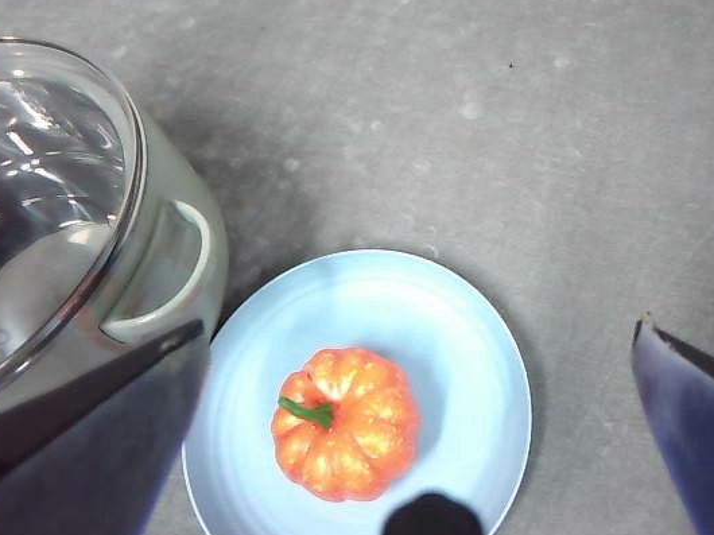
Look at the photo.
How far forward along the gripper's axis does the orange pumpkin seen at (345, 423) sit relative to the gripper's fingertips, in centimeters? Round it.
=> approximately 14cm
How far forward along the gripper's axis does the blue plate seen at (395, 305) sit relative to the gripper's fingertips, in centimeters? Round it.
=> approximately 24cm
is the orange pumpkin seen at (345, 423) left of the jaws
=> yes
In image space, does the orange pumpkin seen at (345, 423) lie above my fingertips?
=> no
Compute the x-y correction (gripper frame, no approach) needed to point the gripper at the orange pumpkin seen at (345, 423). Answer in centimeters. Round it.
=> left: 4cm; down: 14cm
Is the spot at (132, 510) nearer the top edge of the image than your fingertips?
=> no
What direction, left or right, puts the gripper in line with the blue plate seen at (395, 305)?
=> left
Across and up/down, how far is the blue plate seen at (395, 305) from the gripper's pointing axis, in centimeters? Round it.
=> left: 2cm; down: 12cm
